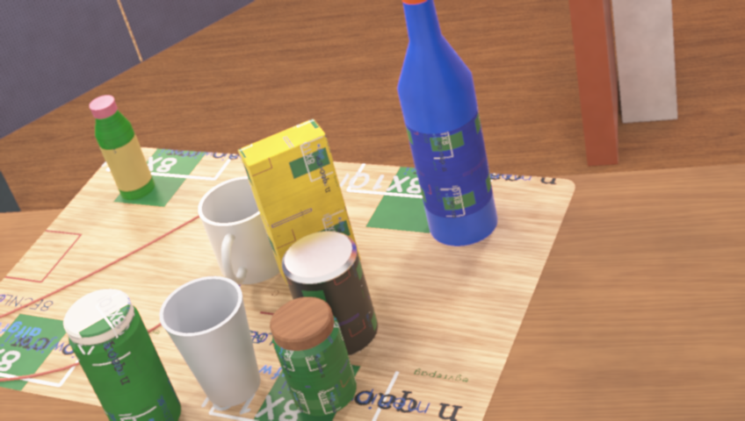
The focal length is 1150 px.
Q1. How far from the camera would you say the jar at (120, 359) is?
Options: 40.6 inches | 143.5 inches | 76.4 inches
A1. 40.6 inches

Q2. Taking depth into account, what's the distance between the jar at (120, 359) and the point at (272, 285)?
Options: 10.0 inches | 6.3 inches
A2. 10.0 inches

Q3. Along the optical axis, what's the offset from the box at (295, 187) to the bottle at (121, 150)?
Options: 12.7 inches | 8.7 inches | 18.6 inches | 6.0 inches
A3. 8.7 inches

Q4. What's the camera depth reading for the point at (272, 285)?
Options: 29.3 inches | 49.2 inches | 82.7 inches
A4. 49.2 inches

Q5. What's the front-to-back distance from the point at (593, 313) to the point at (234, 109), relative to the camera?
Options: 191.3 inches | 41.4 inches | 89.0 inches | 19.3 inches
A5. 89.0 inches

Q6. Which is nearer to us in this shot, the point at (220, 279) or the point at (688, 14)?
Options: the point at (688, 14) | the point at (220, 279)
A6. the point at (220, 279)

Q7. The point at (332, 208) is how far from the camera?
Options: 47.3 inches | 12.6 inches | 24.4 inches
A7. 47.3 inches

